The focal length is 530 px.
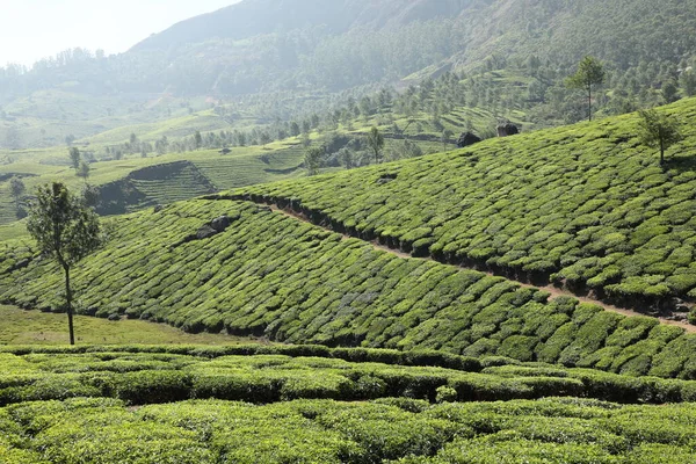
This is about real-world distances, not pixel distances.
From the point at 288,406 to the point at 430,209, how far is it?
54.0 m

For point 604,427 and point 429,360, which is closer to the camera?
point 604,427

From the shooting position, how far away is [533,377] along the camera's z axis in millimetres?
30703

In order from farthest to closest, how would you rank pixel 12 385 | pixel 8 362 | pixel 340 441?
pixel 8 362 → pixel 12 385 → pixel 340 441

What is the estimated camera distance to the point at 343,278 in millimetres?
65000

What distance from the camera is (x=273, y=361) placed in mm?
35750

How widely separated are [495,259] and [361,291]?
51.1 ft

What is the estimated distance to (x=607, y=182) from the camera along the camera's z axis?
206ft

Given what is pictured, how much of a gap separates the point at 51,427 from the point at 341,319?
37510 millimetres

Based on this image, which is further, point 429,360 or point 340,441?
point 429,360

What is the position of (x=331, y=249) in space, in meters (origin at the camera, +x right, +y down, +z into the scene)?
(-2.37, 2.53, 74.56)

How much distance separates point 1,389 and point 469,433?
72.8ft

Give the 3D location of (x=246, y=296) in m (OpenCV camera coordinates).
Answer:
(-13.38, 8.49, 69.75)

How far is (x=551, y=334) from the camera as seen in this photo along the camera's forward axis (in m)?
43.2

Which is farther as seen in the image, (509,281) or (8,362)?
(509,281)

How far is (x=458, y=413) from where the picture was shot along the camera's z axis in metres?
23.8

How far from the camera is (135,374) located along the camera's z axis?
28.8m

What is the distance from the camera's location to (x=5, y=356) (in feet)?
119

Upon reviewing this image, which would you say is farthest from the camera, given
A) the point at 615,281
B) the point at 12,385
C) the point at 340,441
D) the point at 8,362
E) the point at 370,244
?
the point at 370,244

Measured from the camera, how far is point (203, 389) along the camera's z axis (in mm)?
27984

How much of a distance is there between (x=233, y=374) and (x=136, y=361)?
26.8ft

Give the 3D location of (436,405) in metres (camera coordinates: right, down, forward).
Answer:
(4.30, 8.41, 25.66)

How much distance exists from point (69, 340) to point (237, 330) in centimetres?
2080
